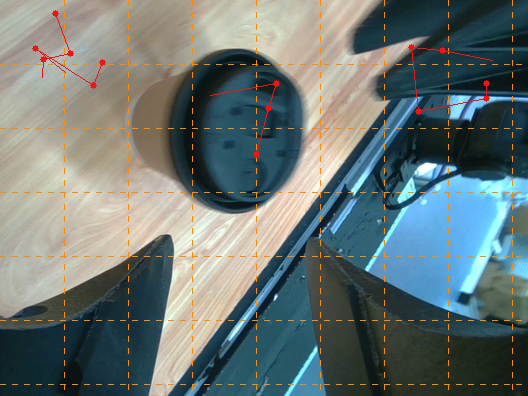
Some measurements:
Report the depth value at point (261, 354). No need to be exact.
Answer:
About 387 mm
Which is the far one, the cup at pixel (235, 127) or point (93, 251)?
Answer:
Point (93, 251)
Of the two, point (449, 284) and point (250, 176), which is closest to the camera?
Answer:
Point (250, 176)
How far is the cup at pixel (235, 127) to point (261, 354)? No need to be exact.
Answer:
About 294 mm
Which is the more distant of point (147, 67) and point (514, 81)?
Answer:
Point (147, 67)
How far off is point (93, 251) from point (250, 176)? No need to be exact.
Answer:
About 135 mm
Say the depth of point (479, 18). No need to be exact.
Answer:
About 147 mm
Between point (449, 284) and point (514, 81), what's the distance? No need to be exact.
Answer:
About 680 mm
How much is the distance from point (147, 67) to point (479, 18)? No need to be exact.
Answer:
About 194 mm
